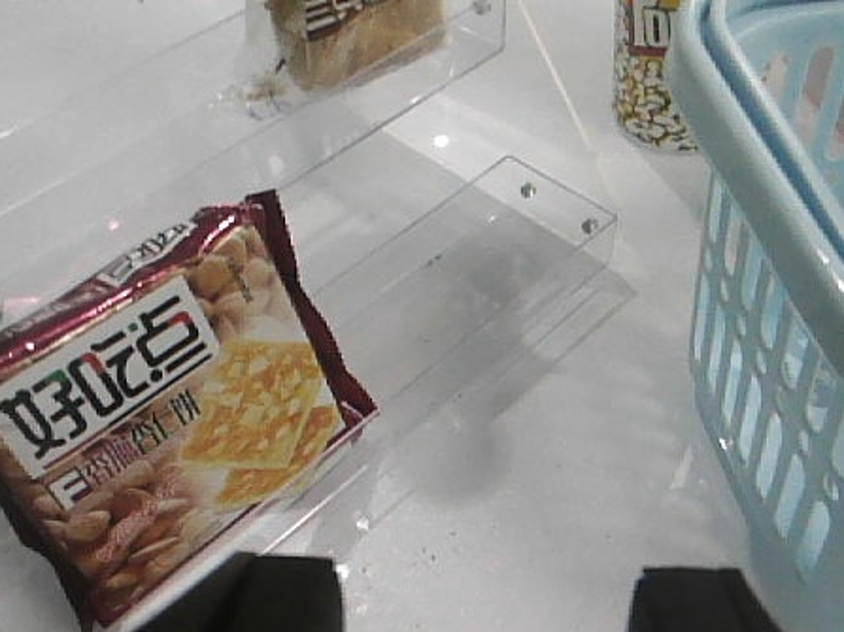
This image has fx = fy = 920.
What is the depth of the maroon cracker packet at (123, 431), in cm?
34.0
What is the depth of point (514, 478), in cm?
42.8
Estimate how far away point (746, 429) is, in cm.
39.0
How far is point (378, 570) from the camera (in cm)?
39.8
